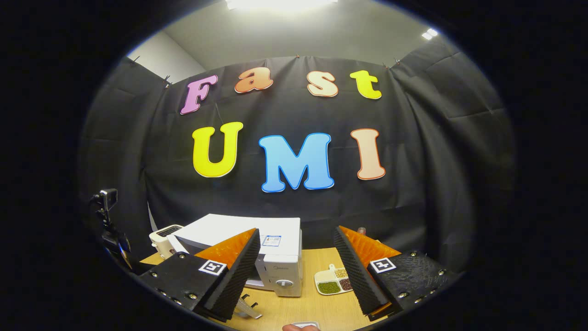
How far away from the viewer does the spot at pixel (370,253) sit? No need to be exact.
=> Close to 3 in.
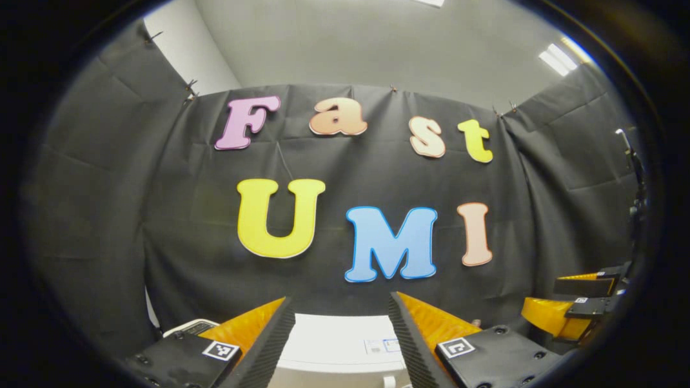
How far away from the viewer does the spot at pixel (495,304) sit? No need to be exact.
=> Close to 24 in.
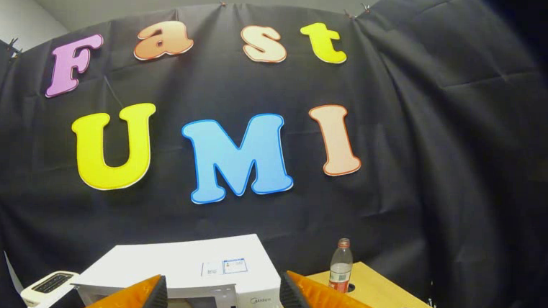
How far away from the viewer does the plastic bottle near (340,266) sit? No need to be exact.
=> Close to 21 in.
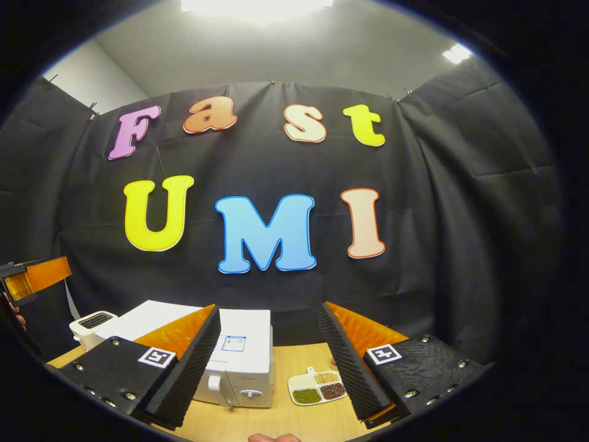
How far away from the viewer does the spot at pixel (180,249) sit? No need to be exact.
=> Close to 24 in.
